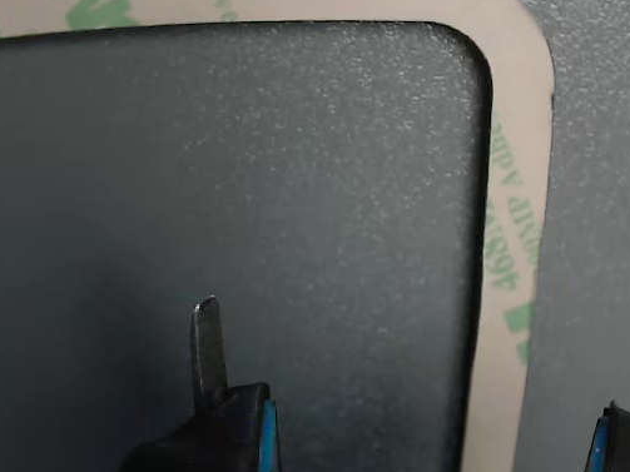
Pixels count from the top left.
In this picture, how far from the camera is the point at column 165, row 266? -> 0.164 m
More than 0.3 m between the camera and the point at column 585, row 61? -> No
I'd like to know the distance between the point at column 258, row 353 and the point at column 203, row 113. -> 0.049 m
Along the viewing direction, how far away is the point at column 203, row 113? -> 0.153 m
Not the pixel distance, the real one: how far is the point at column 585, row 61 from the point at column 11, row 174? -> 0.110 m
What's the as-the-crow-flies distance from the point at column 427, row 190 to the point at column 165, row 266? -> 0.051 m
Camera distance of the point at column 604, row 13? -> 0.147 m
